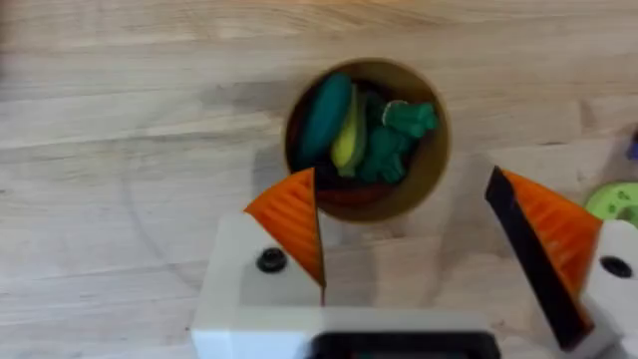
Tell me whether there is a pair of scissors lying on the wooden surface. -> No, there are no scissors on the wooden surface.
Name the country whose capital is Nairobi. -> Kenya
From the camera's point of view, is the dark green vegetable at pixel (326, 113) or the spot at pixel (383, 49) farther away? -> My answer is the spot at pixel (383, 49).
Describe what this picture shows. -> A gripper with orange and black fingers is above a light wooden surface, where a round container holds several green and yellow toy vegetables.
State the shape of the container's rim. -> Round
From the camera, how far is the bucket at pixel (366, 140)? -> Somewhere near 296 millimetres.
